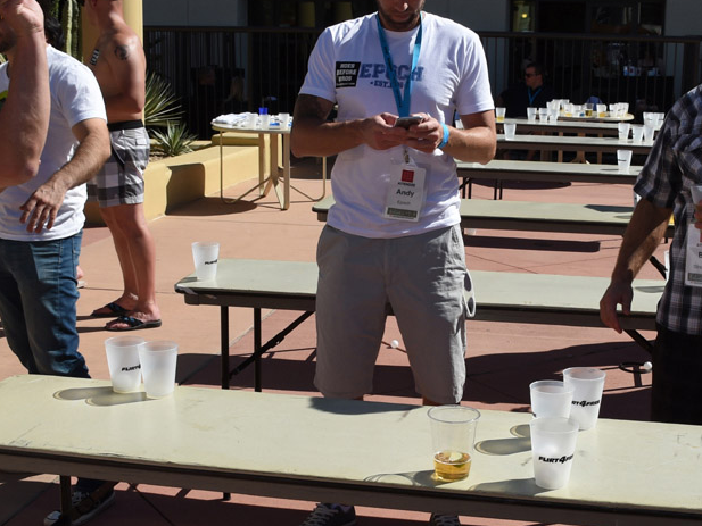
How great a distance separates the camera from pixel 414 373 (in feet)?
12.5

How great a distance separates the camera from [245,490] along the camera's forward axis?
8.51ft

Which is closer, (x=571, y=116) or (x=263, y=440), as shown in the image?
(x=263, y=440)

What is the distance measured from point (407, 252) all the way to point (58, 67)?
1.65 metres

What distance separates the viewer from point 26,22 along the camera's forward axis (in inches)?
108

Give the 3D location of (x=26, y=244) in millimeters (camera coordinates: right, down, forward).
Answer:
(-1207, -67, 4118)

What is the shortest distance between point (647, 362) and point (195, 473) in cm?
400

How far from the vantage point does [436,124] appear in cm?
351

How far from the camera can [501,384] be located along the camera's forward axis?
5746 mm

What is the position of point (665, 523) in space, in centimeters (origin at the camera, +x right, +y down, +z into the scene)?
(70, 58, 233)

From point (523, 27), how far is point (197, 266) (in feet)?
49.8

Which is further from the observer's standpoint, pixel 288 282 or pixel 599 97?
pixel 599 97

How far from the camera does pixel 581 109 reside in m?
12.3

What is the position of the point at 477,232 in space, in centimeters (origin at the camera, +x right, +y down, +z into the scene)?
(127, -31, 1069)

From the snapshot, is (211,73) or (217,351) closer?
(217,351)

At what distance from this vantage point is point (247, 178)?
515 inches

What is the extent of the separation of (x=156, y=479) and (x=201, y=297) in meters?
2.34

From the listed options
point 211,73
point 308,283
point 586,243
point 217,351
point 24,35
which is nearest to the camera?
point 24,35

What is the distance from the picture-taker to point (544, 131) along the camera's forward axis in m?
13.3

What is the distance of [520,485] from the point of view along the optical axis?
8.12ft

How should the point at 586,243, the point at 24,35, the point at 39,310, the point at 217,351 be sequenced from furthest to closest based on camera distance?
1. the point at 586,243
2. the point at 217,351
3. the point at 39,310
4. the point at 24,35

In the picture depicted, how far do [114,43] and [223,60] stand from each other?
12347mm

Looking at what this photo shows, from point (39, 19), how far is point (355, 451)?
1.34 metres
